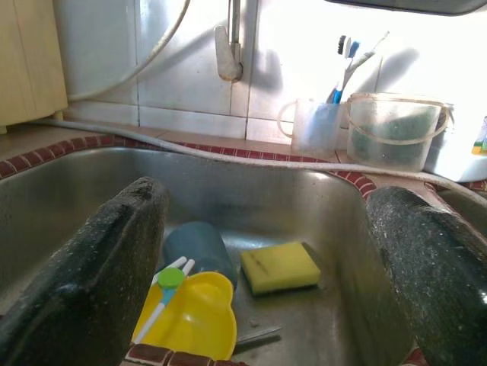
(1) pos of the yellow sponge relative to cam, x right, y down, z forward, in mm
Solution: (55, 118, 413)
